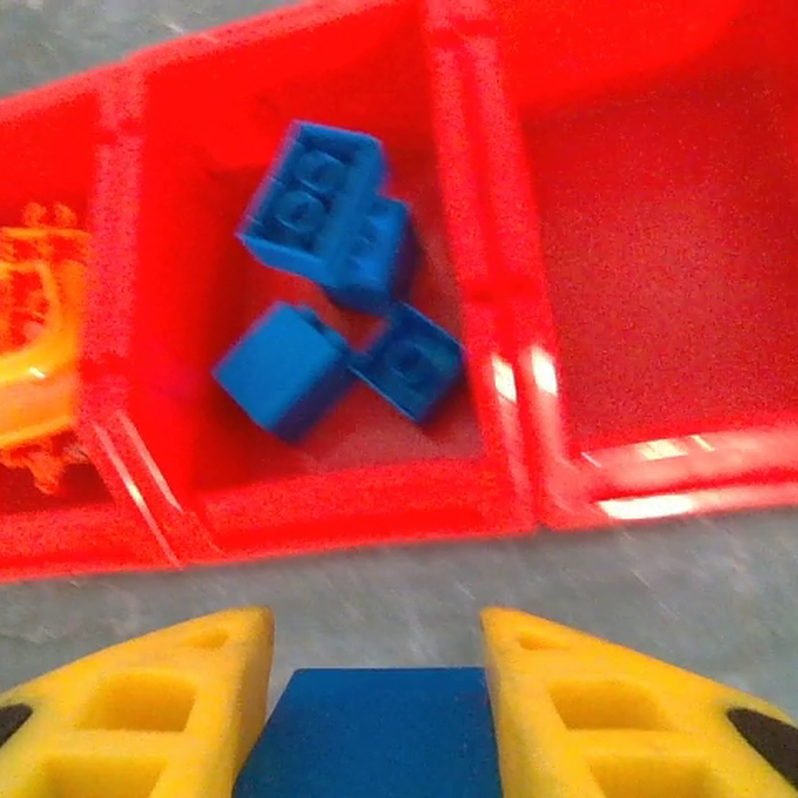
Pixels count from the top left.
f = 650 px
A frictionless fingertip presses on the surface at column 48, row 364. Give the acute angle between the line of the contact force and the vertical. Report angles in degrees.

42 deg

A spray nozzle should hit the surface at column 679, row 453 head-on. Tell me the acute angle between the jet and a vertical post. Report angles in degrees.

45 deg

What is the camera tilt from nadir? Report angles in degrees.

22 deg

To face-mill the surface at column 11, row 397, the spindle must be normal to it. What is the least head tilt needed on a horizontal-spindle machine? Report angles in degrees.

71 deg

